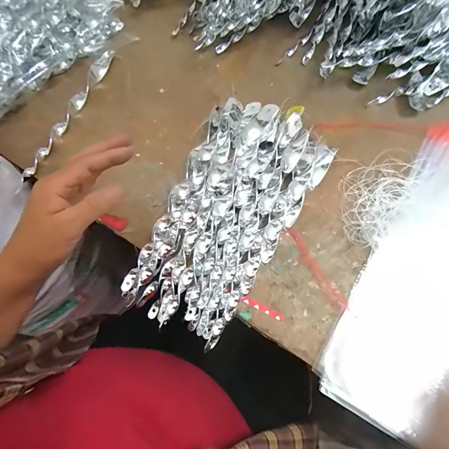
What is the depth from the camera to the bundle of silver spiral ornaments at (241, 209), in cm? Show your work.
Edges: (298, 111), (159, 326)
Physical size parallel to the image plane ≈ 30.6 cm
Size in the image = √((298 - 159)² + (326 - 111)²) = 256 px
Focal length ≈ 290 px
Depth = focal length × physical size / size in the image = 290 × 30.6 / 256 = 34.7 cm
